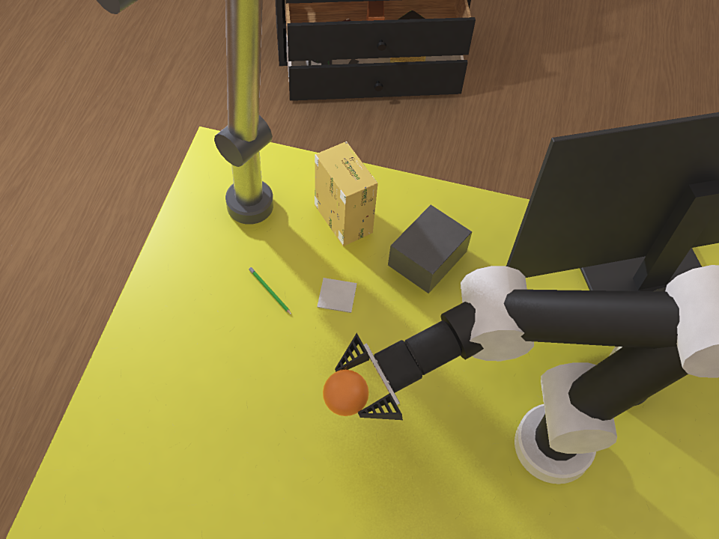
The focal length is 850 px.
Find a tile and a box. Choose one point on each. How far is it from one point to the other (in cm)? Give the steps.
Tile: at (337, 295), depth: about 148.5 cm
Box: at (429, 248), depth: about 147.3 cm
Gap across the image: about 17.9 cm
Depth gap = 148.5 - 147.3 = 1.2 cm
Straight-line distance = sqrt(gap across the image^2 + depth gap^2) = sqrt(17.9^2 + 1.2^2) = 17.9 cm
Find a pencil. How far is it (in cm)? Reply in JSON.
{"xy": [269, 290], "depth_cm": 148.0}
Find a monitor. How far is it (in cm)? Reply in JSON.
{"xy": [624, 204], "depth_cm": 130.7}
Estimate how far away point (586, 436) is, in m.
1.183
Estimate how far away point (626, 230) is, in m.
1.375
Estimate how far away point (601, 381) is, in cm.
113.3
